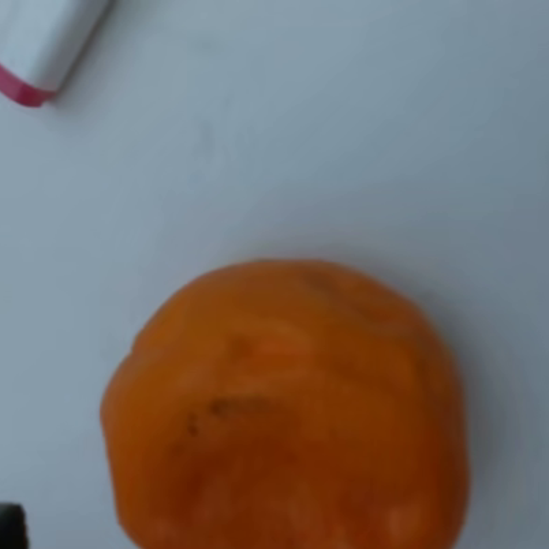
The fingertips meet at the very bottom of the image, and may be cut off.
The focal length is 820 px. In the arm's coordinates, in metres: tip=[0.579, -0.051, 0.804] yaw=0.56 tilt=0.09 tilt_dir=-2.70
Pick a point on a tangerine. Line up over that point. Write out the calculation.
Tangerine: at (288, 444)
Where the gripper would land: (313, 456)
Gap right in the image: about -0.005 m
Gap up in the image: about 0.002 m
Image right, in the arm's axes = (cos(yaw), sin(yaw)) = (cos(0.56), sin(0.56)) = (0.847, 0.531)
Image up, in the arm's axes = (-sin(yaw), cos(yaw)) = (-0.531, 0.847)
Move = gap right * image right + gap up * image up = -0.005 * (0.847, 0.531) + 0.002 * (-0.531, 0.847) = (-0.005, -0.001) m
New position = tip + move = (0.579, -0.051) + (-0.005, -0.001) = (0.574, -0.052) m
Length of the move = sqrt((-0.005)^2 + (-0.001)^2) = 0.005 m
Lined up to begin with (within 0.02 m)? 0.005 < 0.02, so yes
